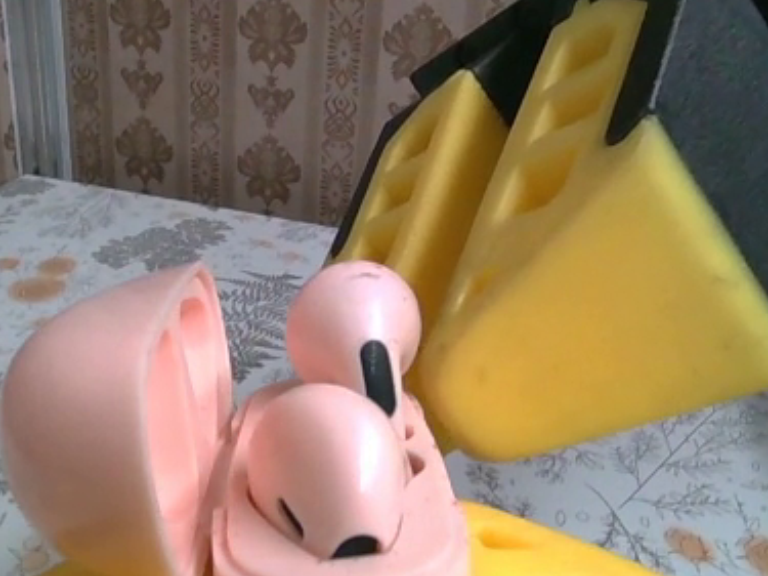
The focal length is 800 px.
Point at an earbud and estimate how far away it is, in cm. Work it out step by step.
Location: (326, 458)
Endpoints: (325, 384), (325, 558)
Span in pixels = 558 - 384 = 174 px
Physical span ≈ 1.3 cm
Depth = focal length * physical span / span in pixels = 800 * 1.3 / 174 = 6.0 cm
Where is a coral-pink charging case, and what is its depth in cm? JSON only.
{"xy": [125, 443], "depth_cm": 5.5}
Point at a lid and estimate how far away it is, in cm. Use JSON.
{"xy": [117, 396], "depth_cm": 5.6}
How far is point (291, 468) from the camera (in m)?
0.060
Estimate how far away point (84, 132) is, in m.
0.857
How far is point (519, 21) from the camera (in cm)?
14.1
